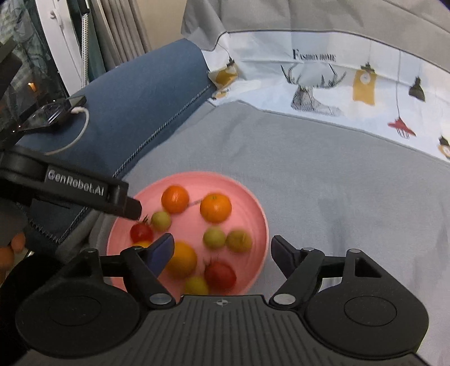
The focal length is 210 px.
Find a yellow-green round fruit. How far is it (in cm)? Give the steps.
Pixel: (239, 241)
Opposite edges: (225, 240), (252, 240)
Size in pixels = 252 - 225 = 27 px
Real size: about 2.9 cm
Distance = focal length * real size / size in pixels = 210 * 2.9 / 27 = 22.6 cm
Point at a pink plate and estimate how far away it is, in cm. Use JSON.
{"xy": [188, 228], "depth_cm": 26.3}
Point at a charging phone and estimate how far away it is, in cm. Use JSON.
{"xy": [50, 115], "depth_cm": 22.9}
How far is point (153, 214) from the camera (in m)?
0.27
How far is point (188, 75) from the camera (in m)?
0.43
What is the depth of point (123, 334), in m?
0.04
